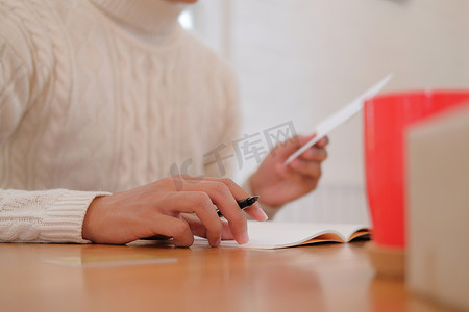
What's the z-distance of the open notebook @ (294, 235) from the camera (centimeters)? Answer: Estimated at 73.9 centimeters.
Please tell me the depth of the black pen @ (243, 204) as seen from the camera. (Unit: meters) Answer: Around 0.726 meters.
